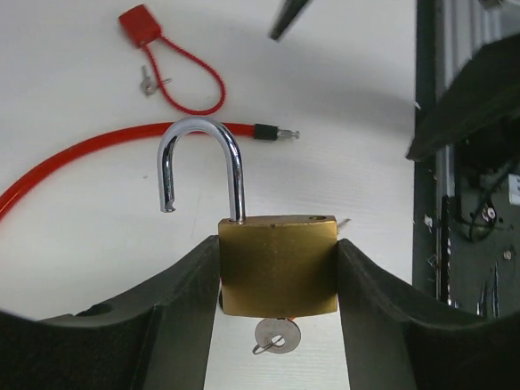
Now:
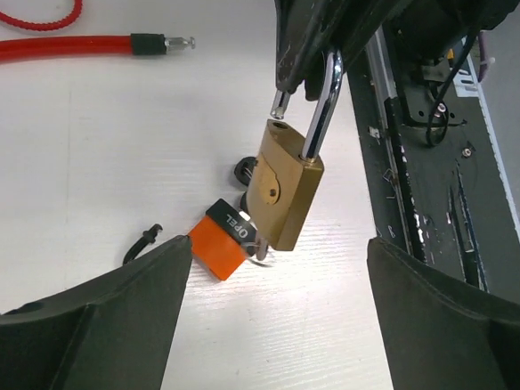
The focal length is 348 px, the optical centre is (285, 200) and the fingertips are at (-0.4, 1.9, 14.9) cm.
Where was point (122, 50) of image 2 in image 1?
[247, 134]
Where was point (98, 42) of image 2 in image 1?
[231, 127]
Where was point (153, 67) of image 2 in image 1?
[266, 148]
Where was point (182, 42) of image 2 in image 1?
[290, 133]
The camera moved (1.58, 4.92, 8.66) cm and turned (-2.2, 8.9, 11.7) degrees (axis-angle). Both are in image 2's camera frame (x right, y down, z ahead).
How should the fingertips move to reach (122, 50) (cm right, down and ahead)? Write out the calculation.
In image 1: (247, 134)
Lens distortion: small
With the camera's turn undone = (247, 134) rotated by (2.2, -8.9, -11.7) degrees = (176, 133)
Parallax in y = 133 - 50 = 83 px
Pixels from centre = 133 - 200 = -67 px
Depth = (focal length · move down - pixels from centre · move ahead) / parallax = (348 · 4.92 - (-67) · 8.66) / 83 = (1712.16 - (-580.22)) / 83 = 2292.38 / 83 = 27.6 cm
Right of the camera ≈ -13.2 cm
Down from the camera ≈ -12.1 cm
From the fingertips = (right, down, depth) - fingertips = (-13.2, -12.1, 27.6) - (-0.4, 1.9, 14.9) = (-12.8, -14.0, 12.7) cm
Between the fingers? no
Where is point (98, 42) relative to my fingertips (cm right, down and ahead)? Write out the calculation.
In image 1: (231, 127)
Lens distortion: small
With the camera's turn undone = (231, 127) rotated by (2.2, -8.9, -11.7) degrees = (157, 129)
Parallax in y = 129 - 42 = 87 px
Pixels from centre = 129 - 200 = -71 px
Depth = (focal length · move down - pixels from centre · move ahead) / parallax = (348 · 4.92 - (-71) · 8.66) / 87 = (1712.16 - (-614.86)) / 87 = 2327.02 / 87 = 26.7 cm
Right of the camera ≈ -14.6 cm
Down from the camera ≈ -12.3 cm
From the fingertips = (right, down, depth) - fingertips = (-14.6, -12.3, 26.7) - (-0.4, 1.9, 14.9) = (-14.2, -14.2, 11.8) cm
Between the fingers? no
